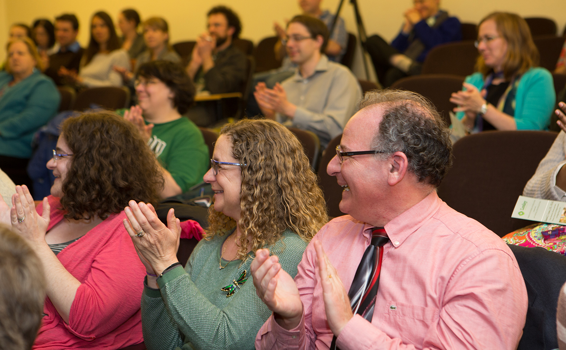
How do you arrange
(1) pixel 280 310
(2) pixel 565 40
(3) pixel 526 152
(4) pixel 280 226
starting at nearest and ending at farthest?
(1) pixel 280 310 < (4) pixel 280 226 < (3) pixel 526 152 < (2) pixel 565 40

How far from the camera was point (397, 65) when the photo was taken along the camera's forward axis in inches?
165

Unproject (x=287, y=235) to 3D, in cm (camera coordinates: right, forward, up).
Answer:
(1, 139, -17)

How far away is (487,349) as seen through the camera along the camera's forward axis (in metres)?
0.95

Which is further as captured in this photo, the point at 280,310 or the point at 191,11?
the point at 191,11

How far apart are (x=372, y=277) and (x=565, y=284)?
1.29ft

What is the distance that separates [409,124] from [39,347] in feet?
3.96

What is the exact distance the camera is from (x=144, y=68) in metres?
2.71

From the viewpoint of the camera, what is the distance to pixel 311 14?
4.57m

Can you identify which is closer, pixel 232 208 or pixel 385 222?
pixel 385 222

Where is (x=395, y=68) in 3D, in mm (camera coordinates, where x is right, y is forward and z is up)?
(960, 4227, 908)

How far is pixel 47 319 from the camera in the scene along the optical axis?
1.48 metres

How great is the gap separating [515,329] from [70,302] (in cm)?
113

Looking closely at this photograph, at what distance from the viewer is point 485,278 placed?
989 millimetres

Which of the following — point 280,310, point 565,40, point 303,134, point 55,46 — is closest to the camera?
point 280,310

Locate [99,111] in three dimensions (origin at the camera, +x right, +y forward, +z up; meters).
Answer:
(-0.69, 1.86, 0.24)

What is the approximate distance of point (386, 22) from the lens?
4.96 metres

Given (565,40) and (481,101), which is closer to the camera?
(481,101)

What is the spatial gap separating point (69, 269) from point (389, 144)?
3.43 ft

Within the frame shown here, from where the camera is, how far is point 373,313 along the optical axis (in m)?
1.12

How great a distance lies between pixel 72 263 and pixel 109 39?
441cm

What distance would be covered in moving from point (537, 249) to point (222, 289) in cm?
79

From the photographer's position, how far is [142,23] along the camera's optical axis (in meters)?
6.54
